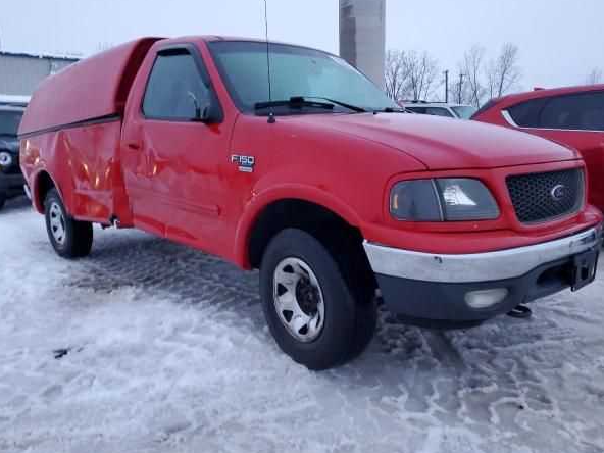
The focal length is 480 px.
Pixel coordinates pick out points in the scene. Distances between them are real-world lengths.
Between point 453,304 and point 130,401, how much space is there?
66.0 inches

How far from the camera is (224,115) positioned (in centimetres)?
291

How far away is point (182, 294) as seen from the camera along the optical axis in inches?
155

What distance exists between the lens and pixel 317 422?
2264 millimetres

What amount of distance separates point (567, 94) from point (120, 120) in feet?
15.4

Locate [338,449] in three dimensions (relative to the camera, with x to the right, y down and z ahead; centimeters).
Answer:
(16, 97, 209)

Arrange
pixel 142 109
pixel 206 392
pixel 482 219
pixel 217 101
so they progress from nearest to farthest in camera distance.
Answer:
pixel 482 219 < pixel 206 392 < pixel 217 101 < pixel 142 109

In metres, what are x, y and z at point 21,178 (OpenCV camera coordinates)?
(-4.60, -0.80, 7.80)

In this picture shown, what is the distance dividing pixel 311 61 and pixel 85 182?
2363 millimetres

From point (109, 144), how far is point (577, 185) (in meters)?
3.47

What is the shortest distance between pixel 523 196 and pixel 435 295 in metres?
0.66

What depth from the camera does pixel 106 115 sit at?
4.02 m

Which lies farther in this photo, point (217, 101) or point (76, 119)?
point (76, 119)

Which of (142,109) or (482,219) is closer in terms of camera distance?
(482,219)

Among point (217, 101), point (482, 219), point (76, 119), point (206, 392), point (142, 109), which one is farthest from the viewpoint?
point (76, 119)

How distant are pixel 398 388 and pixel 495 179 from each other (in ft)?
3.96

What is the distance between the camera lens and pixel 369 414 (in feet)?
7.64

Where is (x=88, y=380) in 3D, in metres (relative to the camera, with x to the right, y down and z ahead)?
(-1.19, 0.85, 2.66)

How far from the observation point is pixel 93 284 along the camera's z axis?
4228 mm

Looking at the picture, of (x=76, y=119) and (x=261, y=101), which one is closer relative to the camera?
(x=261, y=101)

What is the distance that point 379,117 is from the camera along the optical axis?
2853 mm

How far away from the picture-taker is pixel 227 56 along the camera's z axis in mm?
3197

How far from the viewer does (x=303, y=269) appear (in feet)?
8.63
